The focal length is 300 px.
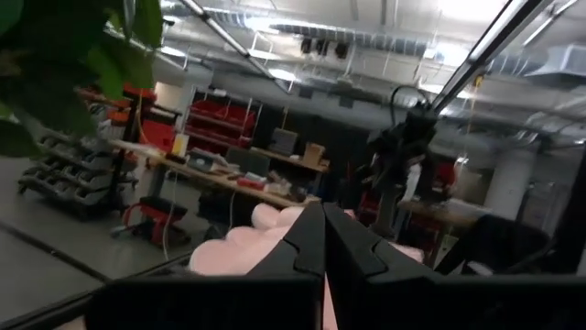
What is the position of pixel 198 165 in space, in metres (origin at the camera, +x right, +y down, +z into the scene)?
(-0.779, -0.021, 2.389)

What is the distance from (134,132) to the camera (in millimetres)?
2860

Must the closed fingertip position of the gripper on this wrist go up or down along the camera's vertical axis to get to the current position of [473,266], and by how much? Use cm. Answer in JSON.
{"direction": "down", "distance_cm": 63.9}

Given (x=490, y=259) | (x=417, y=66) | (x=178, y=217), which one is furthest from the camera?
(x=417, y=66)

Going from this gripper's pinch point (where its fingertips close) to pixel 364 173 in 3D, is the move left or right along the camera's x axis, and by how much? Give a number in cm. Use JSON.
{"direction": "right", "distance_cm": 15.2}

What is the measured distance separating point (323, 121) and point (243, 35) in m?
1.99

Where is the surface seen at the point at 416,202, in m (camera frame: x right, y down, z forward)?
(1.073, 0.301, 2.619)

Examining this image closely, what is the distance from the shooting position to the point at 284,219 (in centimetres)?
43.8

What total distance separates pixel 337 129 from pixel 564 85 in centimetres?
309.1

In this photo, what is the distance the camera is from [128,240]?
268.9 cm

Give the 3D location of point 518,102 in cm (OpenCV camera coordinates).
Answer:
(307.8, -90.5, 403.8)

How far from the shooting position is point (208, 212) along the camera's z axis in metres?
2.82

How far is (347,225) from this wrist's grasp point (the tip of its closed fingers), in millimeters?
26

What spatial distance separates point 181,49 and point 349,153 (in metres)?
3.61

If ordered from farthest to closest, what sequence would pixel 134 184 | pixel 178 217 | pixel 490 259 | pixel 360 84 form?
1. pixel 360 84
2. pixel 134 184
3. pixel 178 217
4. pixel 490 259

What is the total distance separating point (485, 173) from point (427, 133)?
472.4cm

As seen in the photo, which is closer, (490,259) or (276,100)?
(490,259)

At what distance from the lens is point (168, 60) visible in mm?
5758

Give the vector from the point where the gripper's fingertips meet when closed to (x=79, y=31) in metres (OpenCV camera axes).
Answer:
(-0.105, -0.079, 0.019)

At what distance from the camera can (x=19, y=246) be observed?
2.14 metres

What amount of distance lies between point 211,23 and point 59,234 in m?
3.44

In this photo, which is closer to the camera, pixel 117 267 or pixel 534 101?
pixel 117 267

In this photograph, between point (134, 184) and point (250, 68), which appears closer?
point (134, 184)

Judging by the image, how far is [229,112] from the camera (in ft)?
18.17

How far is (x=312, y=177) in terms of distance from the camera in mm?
5233

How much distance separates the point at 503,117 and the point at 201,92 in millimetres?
5171

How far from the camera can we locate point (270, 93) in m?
5.60
